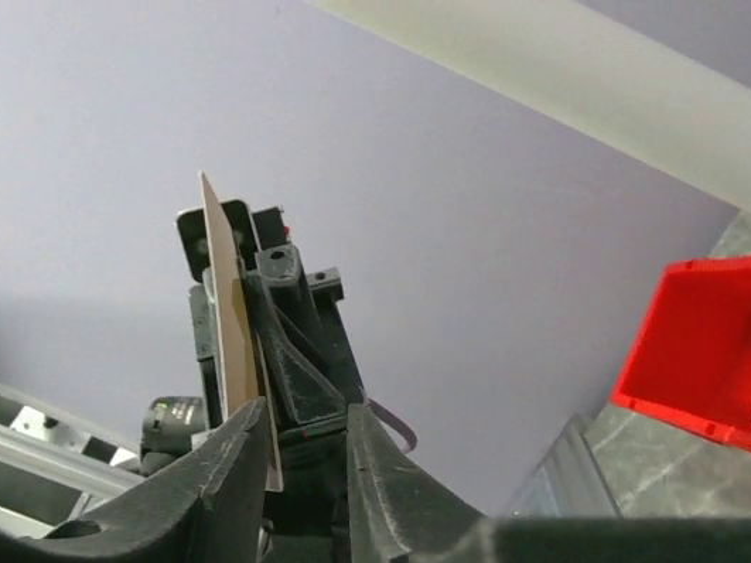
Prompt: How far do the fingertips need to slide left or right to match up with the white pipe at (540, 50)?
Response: From here, 5.6 cm right.

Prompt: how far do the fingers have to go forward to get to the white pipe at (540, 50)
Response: 6.5 cm more.

